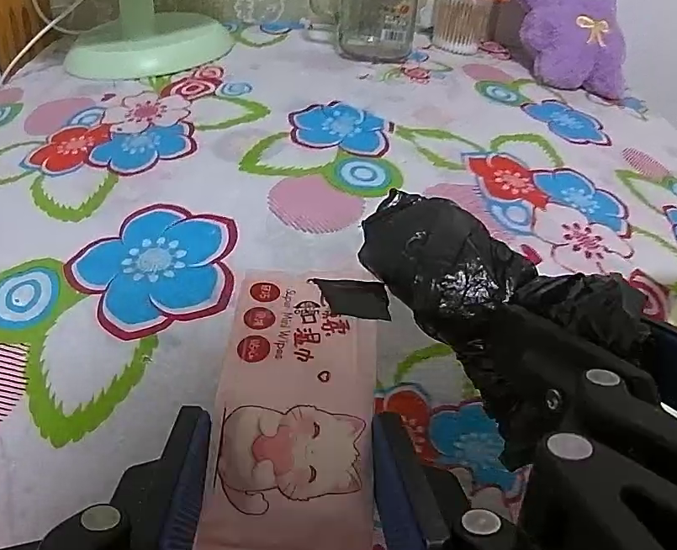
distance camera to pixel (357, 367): 13.2 cm
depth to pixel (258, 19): 56.9 cm
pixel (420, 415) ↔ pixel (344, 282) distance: 7.1 cm
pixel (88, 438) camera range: 16.7 cm
